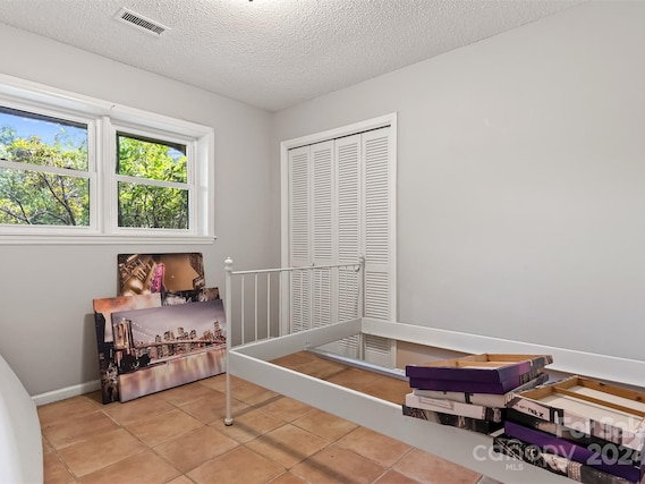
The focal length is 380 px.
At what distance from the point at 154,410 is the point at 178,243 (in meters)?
1.36

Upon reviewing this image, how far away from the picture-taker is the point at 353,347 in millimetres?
3403

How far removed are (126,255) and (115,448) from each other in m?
1.43

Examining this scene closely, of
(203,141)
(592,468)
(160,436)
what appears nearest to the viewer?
(592,468)

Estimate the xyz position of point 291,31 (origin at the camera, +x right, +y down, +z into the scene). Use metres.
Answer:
(-0.20, -1.38, 2.46)

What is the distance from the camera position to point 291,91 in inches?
136

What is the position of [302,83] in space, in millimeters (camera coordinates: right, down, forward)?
(-183, -1392, 3289)

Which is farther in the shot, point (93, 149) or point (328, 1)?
point (93, 149)

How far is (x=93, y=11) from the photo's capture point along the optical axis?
2219 millimetres

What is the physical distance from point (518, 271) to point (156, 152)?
3.00 m

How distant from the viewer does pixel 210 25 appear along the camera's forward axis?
2.37 m

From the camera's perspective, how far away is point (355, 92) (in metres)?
3.33

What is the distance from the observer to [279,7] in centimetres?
220

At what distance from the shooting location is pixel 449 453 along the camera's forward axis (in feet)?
4.15

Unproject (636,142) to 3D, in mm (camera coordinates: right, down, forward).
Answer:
(1720, -547, 2118)

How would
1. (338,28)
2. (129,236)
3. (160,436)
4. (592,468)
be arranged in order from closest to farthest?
(592,468), (160,436), (338,28), (129,236)

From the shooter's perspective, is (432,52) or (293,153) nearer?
(432,52)

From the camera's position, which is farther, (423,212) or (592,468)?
(423,212)

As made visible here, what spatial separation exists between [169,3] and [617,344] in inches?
126

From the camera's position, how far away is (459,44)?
2.70m

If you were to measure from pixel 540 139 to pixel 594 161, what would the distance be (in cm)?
33

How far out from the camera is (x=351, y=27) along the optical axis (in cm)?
244

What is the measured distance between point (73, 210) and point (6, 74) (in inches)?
37.0
